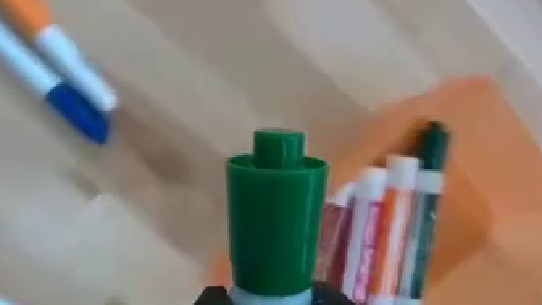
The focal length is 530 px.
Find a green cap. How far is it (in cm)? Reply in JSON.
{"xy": [275, 178], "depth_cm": 8.8}
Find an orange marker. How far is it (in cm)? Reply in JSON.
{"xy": [21, 0], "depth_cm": 26.5}
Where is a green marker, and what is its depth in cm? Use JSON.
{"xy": [436, 137], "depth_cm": 30.3}
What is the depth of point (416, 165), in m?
0.305
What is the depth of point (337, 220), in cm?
30.4
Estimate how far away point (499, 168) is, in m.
0.327
